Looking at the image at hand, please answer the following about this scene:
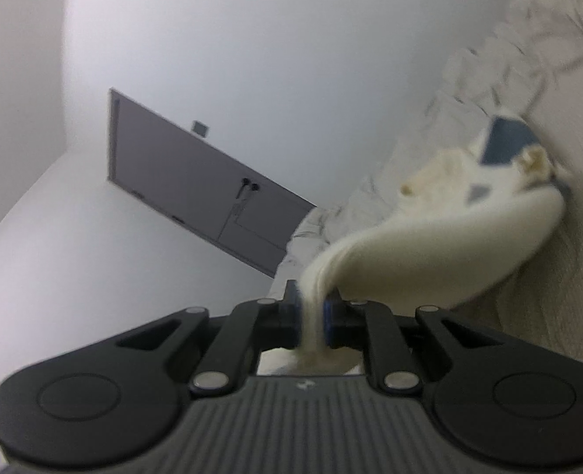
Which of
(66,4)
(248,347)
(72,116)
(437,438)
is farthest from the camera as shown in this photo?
(72,116)

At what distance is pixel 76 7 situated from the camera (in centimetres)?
121.7

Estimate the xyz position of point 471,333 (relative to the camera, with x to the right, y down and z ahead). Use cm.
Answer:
(4.6, 2.6, 7.3)

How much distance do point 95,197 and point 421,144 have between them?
2.337m

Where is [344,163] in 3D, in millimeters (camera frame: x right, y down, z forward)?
(270, -369, 1604)

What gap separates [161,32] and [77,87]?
866 mm

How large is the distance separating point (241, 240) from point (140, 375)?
88.27 inches

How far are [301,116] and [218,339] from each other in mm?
1534

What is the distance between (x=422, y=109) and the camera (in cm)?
85.8

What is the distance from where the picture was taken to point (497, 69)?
0.532 metres

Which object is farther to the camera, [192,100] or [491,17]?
[192,100]

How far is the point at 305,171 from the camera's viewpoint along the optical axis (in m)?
1.710

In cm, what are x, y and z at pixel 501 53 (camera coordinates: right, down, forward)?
(47.4, -40.5, 53.3)

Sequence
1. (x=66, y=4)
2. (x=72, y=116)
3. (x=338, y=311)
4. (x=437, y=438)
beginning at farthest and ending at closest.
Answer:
1. (x=72, y=116)
2. (x=66, y=4)
3. (x=338, y=311)
4. (x=437, y=438)

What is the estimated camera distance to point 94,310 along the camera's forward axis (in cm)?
186.5

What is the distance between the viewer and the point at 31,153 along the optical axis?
1.769 m

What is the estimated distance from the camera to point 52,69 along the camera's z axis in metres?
1.452

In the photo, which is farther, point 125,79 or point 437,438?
point 125,79

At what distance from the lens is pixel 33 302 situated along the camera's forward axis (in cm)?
167.4

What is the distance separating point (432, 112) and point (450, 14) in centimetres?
59.7

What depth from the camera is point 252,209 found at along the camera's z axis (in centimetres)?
202.3

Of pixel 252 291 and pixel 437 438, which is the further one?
pixel 252 291

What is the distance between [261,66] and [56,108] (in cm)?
158.9
